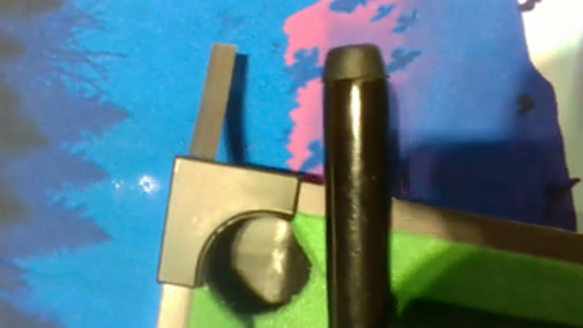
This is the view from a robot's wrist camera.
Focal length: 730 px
1. What distance separates the surface at 564,143 from the camera, in centimetres? Roughly is fine. Don't use digits.
Thirty centimetres.
2. How far does the camera sit from the surface at 189,284, in centimetres? Roughly is fine. Don't use digits.
Twenty-two centimetres.
3. Range to the surface at 424,137, in centimetres? Roughly is fine. Don't use digits.
Thirty centimetres.
